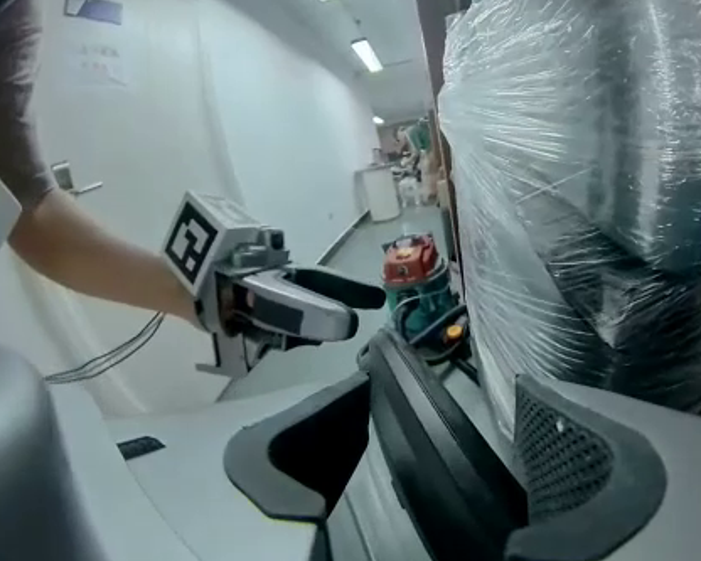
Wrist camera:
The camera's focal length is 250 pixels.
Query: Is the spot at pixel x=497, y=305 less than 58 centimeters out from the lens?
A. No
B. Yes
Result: B
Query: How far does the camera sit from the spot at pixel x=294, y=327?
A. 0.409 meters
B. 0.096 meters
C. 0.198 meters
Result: C
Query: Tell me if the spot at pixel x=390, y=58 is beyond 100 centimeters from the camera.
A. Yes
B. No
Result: A
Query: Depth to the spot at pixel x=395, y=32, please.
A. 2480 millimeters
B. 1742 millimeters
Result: A
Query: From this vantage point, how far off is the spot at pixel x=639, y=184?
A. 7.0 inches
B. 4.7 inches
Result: B
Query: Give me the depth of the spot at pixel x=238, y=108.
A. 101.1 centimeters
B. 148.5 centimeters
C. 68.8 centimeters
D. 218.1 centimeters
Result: B
